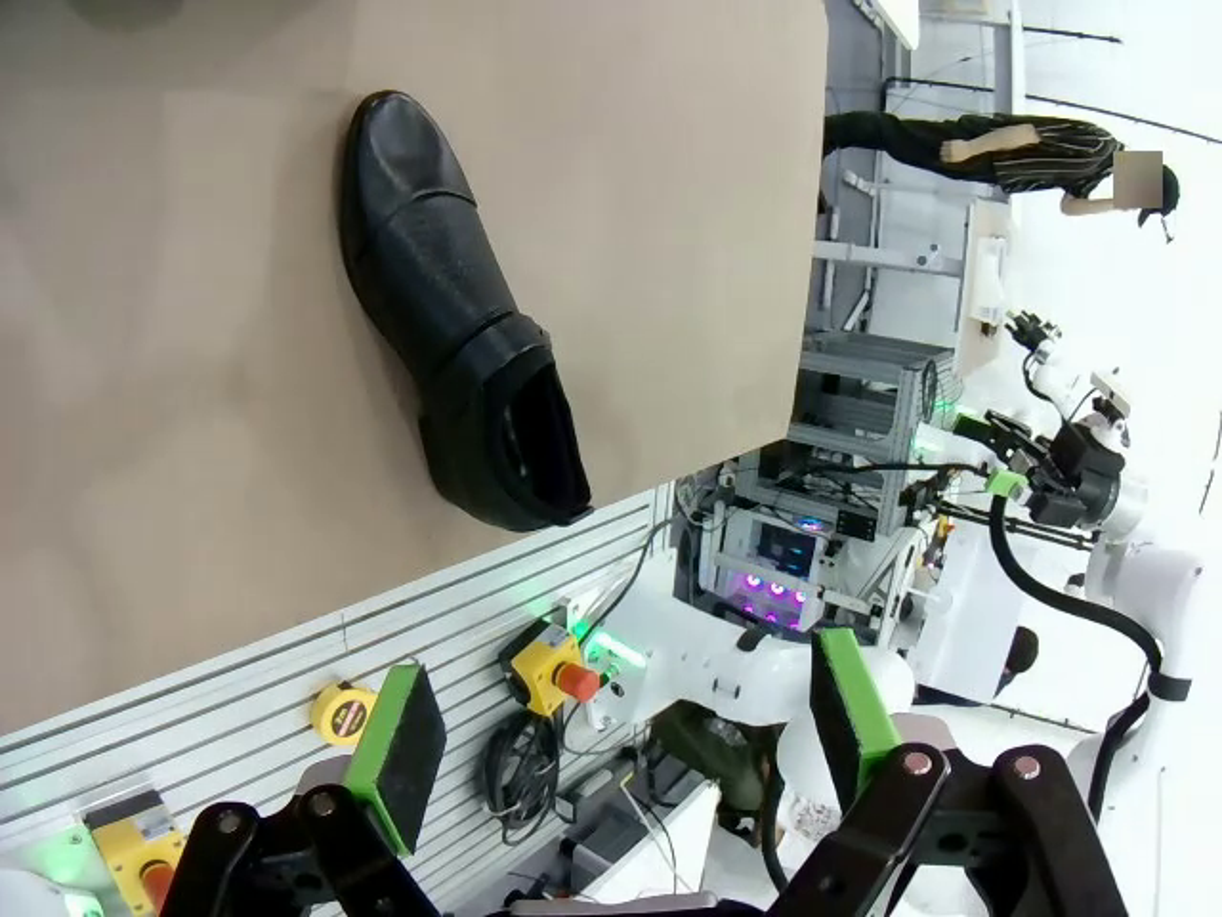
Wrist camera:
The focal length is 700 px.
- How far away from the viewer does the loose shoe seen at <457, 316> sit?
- 35.3 cm
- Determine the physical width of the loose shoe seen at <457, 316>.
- 7.5 cm
